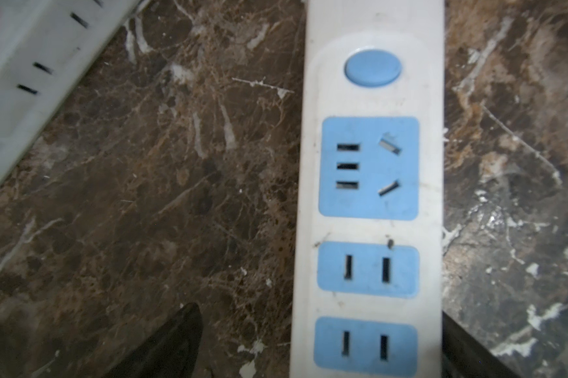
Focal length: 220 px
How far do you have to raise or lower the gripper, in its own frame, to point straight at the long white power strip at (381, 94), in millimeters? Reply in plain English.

The up/down offset of the long white power strip at (381, 94) from the tool axis, in the gripper's frame, is 82 mm up.

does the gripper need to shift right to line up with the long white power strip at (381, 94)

yes

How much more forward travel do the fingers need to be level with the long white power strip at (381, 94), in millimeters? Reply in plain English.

In the gripper's forward direction, the gap from the tips to the long white power strip at (381, 94) measures 23 mm.

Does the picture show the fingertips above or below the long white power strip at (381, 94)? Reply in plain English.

In the picture, the fingertips are below the long white power strip at (381, 94).

